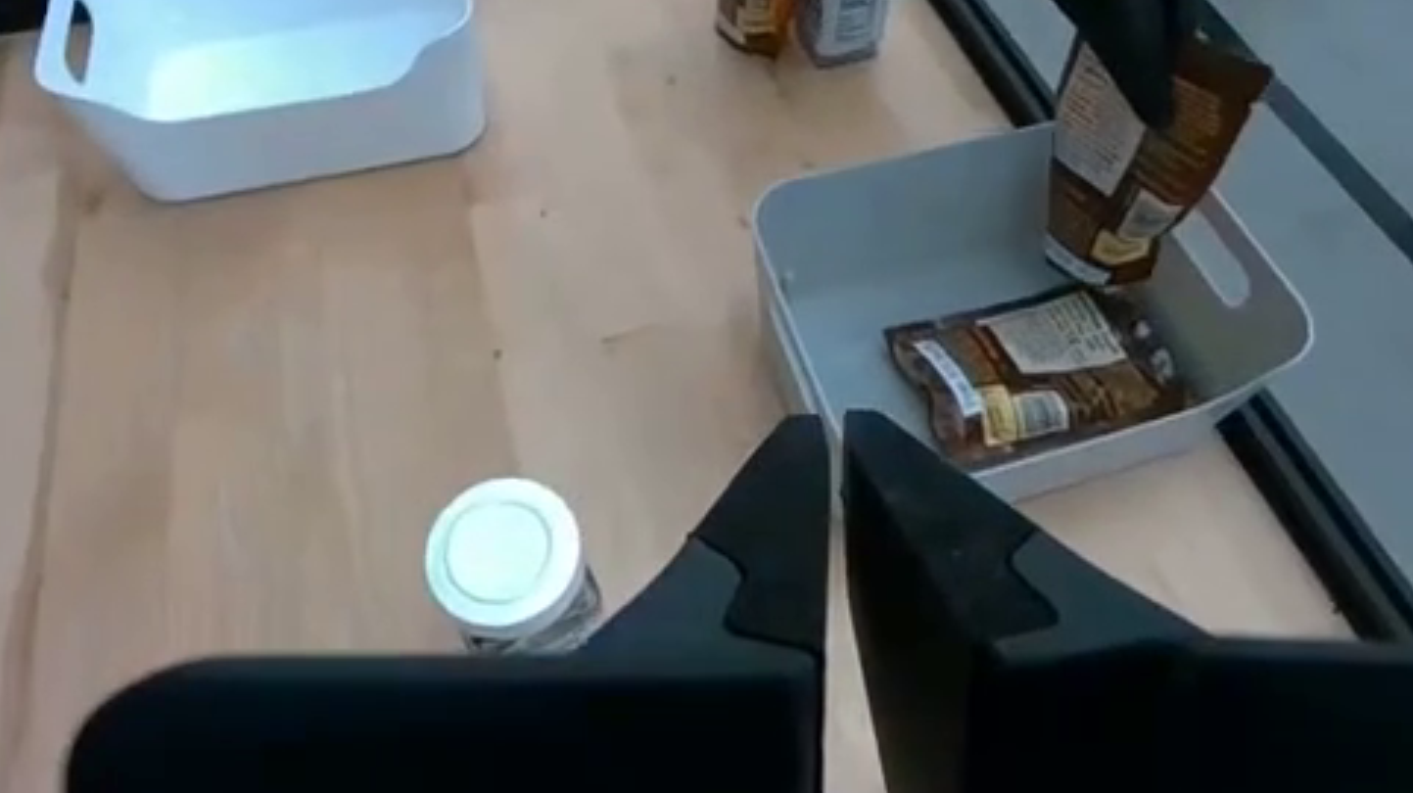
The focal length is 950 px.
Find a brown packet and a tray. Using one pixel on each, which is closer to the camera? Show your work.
Brown packet: at (1129, 177), depth ≈ 38.5 cm
Tray: at (894, 239), depth ≈ 43.9 cm
Comparison: 38.5 < 43.9
Closer to the camera: brown packet
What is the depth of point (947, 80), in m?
0.55
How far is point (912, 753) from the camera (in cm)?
7.4
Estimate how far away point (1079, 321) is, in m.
0.44
